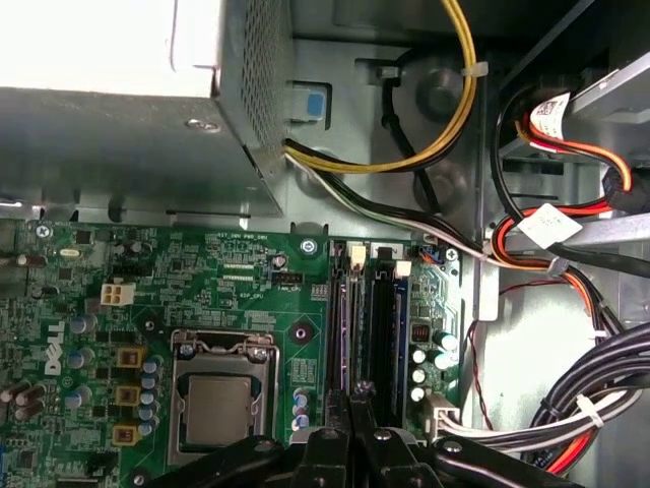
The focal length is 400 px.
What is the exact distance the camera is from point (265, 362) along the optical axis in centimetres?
19.9

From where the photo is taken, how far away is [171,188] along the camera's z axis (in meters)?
0.146

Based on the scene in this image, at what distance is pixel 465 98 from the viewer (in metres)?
0.151

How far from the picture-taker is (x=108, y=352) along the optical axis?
7.85 inches

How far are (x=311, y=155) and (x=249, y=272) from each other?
66mm

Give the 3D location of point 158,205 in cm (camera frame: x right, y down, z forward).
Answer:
(-7.8, -2.1, 19.1)

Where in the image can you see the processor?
[218,407]

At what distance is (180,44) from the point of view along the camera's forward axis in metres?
0.063

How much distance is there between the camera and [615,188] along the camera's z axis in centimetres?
13.6

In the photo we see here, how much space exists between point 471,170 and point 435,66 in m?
0.061

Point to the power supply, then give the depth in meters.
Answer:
[101, 131], 0.083 meters

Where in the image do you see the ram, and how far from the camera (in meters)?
[343,324], 0.196 meters

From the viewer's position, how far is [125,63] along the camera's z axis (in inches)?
2.48

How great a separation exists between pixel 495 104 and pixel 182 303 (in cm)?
19.6

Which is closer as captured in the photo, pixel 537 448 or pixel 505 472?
pixel 505 472

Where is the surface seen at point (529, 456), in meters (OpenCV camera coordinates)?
(0.082, 0.082, 0.158)

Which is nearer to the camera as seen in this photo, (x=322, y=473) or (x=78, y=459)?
(x=322, y=473)

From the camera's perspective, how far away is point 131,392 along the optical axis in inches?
7.59

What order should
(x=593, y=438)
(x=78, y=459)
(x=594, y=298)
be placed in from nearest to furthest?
(x=593, y=438) < (x=594, y=298) < (x=78, y=459)

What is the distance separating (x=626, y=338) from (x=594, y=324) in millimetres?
18
